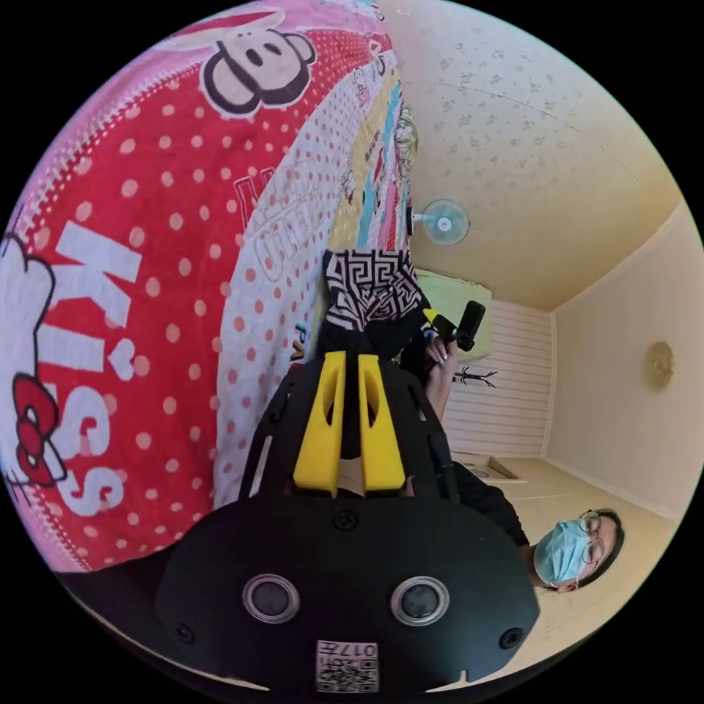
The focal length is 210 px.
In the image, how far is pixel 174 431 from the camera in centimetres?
6.6

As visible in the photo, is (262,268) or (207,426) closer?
(207,426)

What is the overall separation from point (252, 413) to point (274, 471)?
0.07m

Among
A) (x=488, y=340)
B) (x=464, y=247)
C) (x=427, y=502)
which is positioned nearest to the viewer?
(x=427, y=502)

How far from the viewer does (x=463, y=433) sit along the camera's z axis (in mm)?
2486

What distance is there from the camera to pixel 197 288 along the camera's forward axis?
2.89 inches

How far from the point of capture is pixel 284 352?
15.2 cm

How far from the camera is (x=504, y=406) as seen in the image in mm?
2385

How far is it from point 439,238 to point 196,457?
171.4cm

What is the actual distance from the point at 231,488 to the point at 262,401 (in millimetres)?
62

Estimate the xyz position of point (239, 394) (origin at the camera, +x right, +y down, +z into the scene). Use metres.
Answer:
(-0.067, 0.019, 0.108)

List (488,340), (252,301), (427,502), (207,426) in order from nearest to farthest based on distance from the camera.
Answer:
(427,502) < (207,426) < (252,301) < (488,340)

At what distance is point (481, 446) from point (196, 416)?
3.24 metres

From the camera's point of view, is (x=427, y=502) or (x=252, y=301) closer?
(x=427, y=502)

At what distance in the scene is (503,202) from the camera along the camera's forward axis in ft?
3.36

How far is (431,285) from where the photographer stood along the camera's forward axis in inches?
90.31

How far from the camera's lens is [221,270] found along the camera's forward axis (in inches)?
3.34

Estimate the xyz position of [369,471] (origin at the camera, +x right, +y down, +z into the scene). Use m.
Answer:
(0.005, 0.038, 0.065)

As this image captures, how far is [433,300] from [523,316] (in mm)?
1529

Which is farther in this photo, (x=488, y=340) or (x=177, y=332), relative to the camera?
(x=488, y=340)

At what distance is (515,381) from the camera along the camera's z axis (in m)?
2.36

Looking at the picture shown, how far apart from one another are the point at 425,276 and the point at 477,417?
77.51 inches

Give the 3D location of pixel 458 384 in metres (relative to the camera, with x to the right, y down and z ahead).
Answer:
(1.356, 0.305, 2.504)
